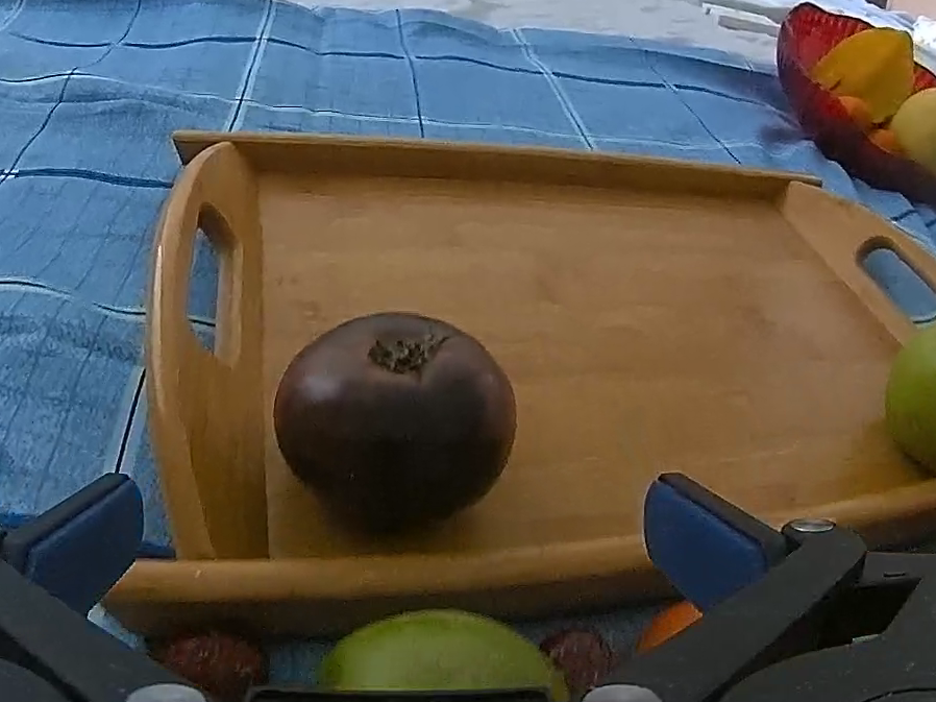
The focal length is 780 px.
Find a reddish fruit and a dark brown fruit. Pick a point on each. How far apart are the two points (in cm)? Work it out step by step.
Reddish fruit: at (211, 661), depth ≈ 16.0 cm
Dark brown fruit: at (395, 421), depth ≈ 18.8 cm
Offset across the image ≈ 6.8 cm
Depth offset = 18.8 - 16.0 = 2.8 cm
Total distance = √(offset across the image² + depth offset²) = √(6.8² + 2.8²) = 7.4 cm
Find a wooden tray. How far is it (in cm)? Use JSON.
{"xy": [612, 281], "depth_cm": 33.4}
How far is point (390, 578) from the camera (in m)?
0.177
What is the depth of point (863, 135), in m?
0.505
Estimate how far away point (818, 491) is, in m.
0.240
